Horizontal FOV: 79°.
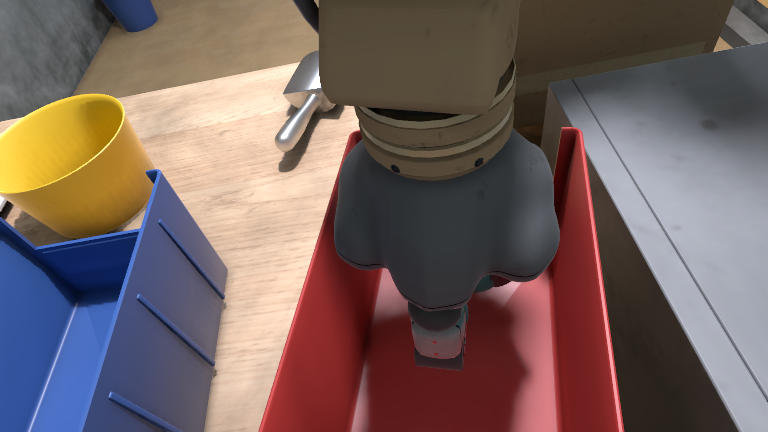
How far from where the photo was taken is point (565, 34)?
0.63 metres

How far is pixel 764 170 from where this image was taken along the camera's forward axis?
0.38 meters

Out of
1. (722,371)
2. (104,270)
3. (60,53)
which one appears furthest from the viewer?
(60,53)

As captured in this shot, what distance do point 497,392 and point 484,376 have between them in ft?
0.04

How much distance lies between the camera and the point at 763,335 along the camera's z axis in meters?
0.30

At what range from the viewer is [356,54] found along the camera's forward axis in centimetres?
13.8

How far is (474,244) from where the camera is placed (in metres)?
0.18

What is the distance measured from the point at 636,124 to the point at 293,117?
1.094 feet

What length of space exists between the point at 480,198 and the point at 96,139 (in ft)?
1.67

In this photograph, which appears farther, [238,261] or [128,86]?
[128,86]

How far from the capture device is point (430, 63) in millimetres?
131

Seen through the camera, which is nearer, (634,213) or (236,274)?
(634,213)

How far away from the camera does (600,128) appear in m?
0.43

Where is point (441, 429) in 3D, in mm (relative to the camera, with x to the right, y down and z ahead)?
(38, 140, 307)

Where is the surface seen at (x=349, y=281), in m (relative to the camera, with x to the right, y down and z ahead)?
(-0.023, 0.044, 0.317)

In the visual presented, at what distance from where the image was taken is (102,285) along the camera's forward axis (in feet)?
1.39

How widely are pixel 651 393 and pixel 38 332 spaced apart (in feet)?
1.62

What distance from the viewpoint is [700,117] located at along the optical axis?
0.42 metres

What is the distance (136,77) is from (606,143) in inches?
102.65

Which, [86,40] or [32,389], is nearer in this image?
[32,389]

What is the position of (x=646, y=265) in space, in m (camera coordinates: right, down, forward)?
(0.192, 0.036, 0.343)

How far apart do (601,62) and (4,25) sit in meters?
2.53

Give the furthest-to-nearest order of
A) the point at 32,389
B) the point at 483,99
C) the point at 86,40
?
1. the point at 86,40
2. the point at 32,389
3. the point at 483,99
